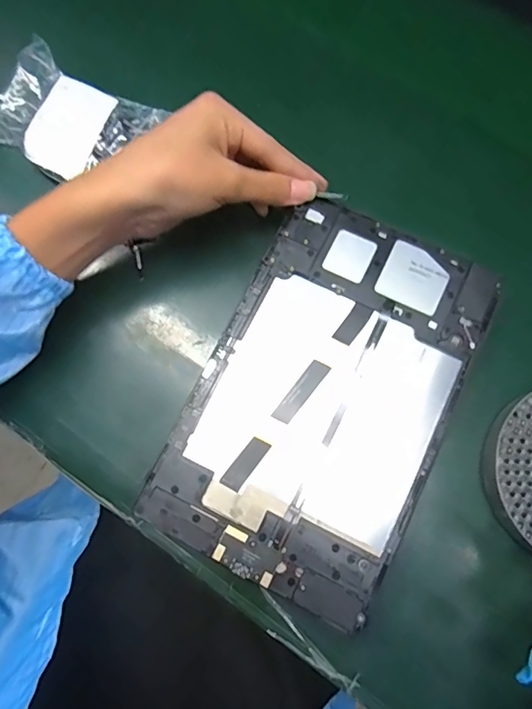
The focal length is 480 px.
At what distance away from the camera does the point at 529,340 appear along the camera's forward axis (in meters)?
0.332

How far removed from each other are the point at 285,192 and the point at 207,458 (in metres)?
0.179

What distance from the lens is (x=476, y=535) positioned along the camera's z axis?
292mm

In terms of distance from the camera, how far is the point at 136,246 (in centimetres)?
35.2

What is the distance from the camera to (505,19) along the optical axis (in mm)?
489

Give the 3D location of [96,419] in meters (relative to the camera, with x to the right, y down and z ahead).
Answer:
(-0.117, 0.045, 0.329)

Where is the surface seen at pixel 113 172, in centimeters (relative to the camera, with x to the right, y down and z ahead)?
(-8.6, -10.3, 27.0)

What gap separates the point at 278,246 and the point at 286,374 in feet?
0.286

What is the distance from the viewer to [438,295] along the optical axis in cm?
31.2

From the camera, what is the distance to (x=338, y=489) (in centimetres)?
28.4

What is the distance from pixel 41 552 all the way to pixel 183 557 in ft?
0.511

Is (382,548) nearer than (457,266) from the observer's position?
Yes

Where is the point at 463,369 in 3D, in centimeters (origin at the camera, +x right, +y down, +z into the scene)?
(12.3, 0.9, 29.7)

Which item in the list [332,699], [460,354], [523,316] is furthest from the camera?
[332,699]

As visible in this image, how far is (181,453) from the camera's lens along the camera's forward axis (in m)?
0.292

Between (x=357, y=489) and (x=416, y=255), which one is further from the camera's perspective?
(x=416, y=255)

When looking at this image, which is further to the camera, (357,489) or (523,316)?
(523,316)

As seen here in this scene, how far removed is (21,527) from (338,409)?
12.07 inches

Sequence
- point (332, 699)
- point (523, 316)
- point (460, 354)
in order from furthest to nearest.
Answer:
point (332, 699) → point (523, 316) → point (460, 354)

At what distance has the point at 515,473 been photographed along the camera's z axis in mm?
298

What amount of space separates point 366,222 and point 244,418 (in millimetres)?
156

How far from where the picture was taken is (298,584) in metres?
0.271

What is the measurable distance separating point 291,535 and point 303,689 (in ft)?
0.805
